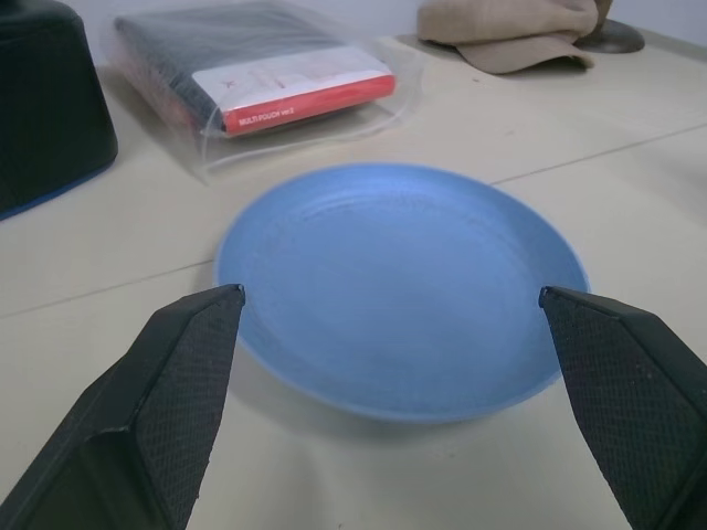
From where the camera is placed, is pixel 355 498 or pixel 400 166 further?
pixel 400 166

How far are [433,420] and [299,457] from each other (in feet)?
0.178

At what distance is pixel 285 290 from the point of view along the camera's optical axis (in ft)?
0.772

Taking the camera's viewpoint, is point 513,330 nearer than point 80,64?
Yes

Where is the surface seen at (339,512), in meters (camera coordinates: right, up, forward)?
(-0.006, -0.089, 0.156)

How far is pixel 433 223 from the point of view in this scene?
0.286m

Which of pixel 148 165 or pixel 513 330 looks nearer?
pixel 513 330

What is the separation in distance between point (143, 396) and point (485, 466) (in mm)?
145

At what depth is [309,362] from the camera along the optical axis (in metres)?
0.201

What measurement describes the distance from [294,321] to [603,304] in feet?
0.521

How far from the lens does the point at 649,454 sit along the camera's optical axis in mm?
66

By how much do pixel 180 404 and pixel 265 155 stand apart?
320mm

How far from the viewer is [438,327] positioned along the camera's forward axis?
0.729 feet

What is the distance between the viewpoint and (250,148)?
362mm

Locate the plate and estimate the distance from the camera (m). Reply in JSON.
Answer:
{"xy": [404, 287], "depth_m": 0.244}

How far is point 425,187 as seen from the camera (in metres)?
0.305

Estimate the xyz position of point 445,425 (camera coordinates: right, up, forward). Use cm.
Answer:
(3.7, -6.6, 18.1)

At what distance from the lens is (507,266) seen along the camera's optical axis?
0.837ft
